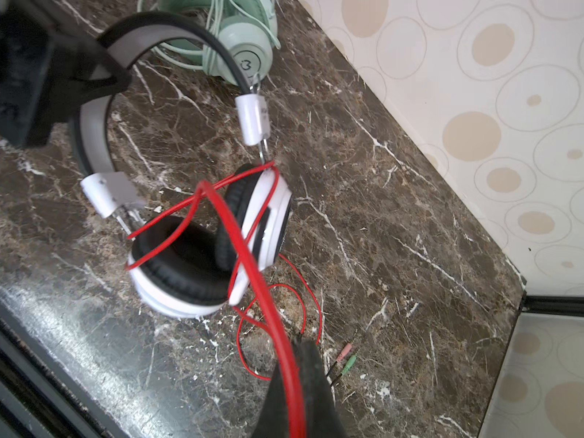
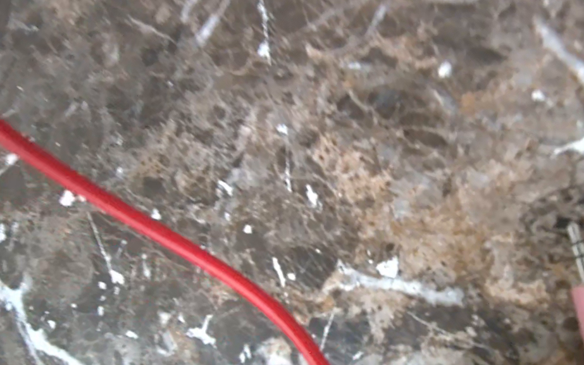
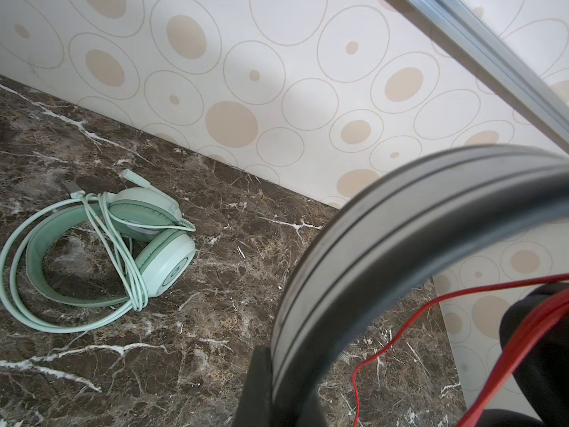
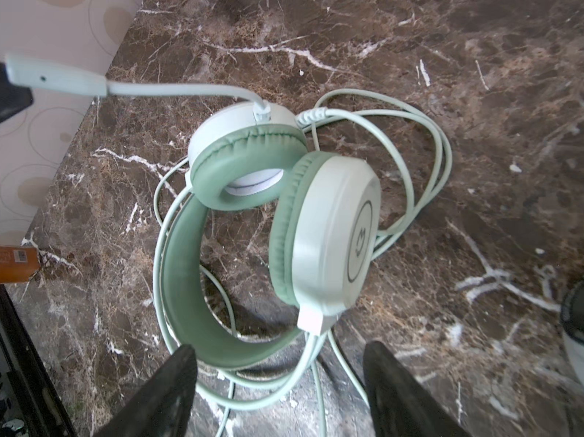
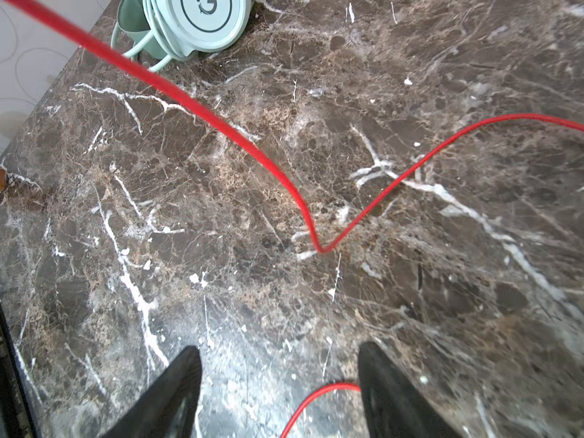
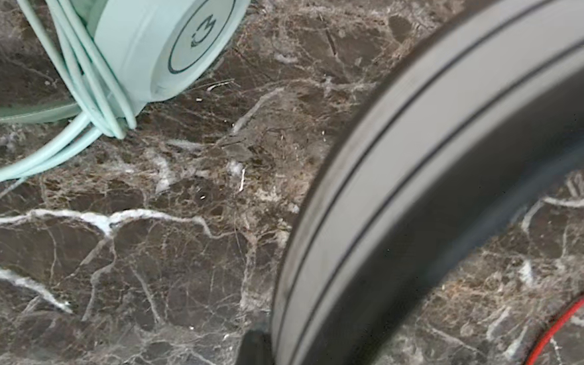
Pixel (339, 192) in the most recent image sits 3.0 inches from the camera.
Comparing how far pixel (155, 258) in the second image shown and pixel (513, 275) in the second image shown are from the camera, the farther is pixel (155, 258) in the second image shown.
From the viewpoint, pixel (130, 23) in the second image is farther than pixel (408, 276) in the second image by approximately 4.3 inches.
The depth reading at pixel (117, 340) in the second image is 7.7 inches.
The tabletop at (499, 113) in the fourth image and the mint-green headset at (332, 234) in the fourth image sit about 7.0 inches from each other.
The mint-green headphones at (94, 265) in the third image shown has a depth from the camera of 14.6 inches.
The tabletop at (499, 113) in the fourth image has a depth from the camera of 7.8 inches.
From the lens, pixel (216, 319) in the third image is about 16.8 inches away.
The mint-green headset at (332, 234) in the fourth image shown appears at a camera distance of 5.0 inches.
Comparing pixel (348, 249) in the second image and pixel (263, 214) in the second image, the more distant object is pixel (263, 214) in the second image.
